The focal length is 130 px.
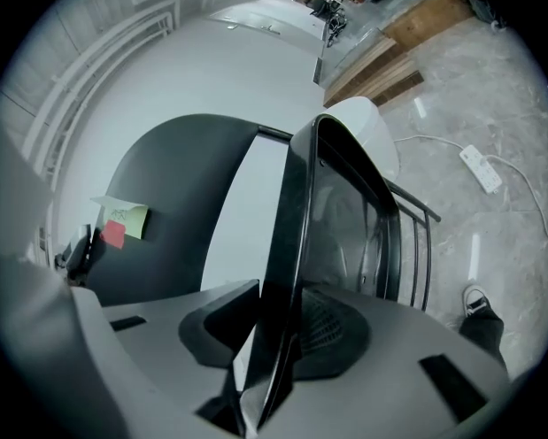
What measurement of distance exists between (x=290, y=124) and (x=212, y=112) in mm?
714

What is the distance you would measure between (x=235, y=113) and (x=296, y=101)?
687 millimetres

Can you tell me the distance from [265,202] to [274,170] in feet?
0.901

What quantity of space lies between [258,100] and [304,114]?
50.1 cm

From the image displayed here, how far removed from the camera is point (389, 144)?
46.7 cm

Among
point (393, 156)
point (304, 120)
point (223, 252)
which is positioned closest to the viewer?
point (393, 156)

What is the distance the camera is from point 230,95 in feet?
2.957

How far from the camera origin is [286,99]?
1.080m

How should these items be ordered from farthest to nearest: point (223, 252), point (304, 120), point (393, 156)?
1. point (304, 120)
2. point (223, 252)
3. point (393, 156)

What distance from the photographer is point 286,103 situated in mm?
1081

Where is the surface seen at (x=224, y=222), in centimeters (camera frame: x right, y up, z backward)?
(-35.4, -2.3, -92.2)

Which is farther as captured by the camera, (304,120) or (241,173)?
(304,120)

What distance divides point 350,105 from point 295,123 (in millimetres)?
793

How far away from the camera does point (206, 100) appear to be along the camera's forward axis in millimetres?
837

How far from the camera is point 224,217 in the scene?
92.2 centimetres

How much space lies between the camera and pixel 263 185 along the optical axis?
1014 millimetres

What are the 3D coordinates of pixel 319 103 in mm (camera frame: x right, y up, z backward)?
(532, 1351, -1219)

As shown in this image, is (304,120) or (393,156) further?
(304,120)

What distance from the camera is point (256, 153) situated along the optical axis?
993 millimetres

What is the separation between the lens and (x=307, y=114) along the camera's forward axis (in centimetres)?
116.1

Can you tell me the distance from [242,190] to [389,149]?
0.934 metres

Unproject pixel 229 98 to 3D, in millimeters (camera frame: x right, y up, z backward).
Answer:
(-395, 1071, -902)

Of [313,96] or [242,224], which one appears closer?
[242,224]
